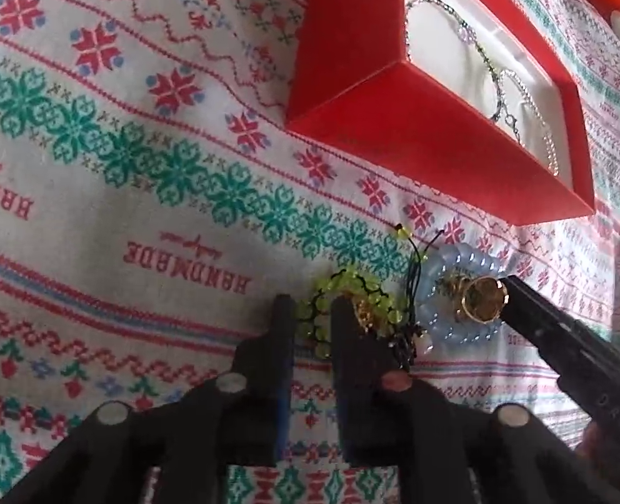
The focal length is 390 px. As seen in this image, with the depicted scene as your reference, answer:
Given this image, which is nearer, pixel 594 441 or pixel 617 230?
pixel 594 441

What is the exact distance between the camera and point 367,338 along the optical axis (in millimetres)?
97

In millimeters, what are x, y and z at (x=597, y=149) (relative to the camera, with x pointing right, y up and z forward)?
(357, 116, 365)

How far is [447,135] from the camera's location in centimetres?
12.1

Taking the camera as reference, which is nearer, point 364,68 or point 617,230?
point 364,68

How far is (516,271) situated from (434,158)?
11.9 centimetres

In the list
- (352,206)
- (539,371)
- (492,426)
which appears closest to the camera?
(492,426)

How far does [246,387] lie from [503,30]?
7.92 inches

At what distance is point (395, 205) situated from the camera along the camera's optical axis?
155mm

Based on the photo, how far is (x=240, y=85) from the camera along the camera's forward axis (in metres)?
0.117

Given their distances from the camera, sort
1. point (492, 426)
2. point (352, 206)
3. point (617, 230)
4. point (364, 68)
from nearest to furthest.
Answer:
point (492, 426) → point (364, 68) → point (352, 206) → point (617, 230)

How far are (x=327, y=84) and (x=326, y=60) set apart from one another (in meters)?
0.011

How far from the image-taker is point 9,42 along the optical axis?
0.221 feet

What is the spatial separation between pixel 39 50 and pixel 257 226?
0.085 metres

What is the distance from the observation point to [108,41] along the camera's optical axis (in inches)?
3.41

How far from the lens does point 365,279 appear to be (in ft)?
0.476

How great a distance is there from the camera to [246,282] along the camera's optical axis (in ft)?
0.383

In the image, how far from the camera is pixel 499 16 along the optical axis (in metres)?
0.154

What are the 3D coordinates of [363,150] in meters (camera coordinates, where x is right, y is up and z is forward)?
(0.020, 0.038, 0.140)

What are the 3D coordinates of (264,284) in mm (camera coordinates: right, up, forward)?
(-14, -10, 120)

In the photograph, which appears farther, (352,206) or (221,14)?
(352,206)

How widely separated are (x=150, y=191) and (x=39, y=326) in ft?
0.159

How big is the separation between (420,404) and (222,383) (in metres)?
0.042
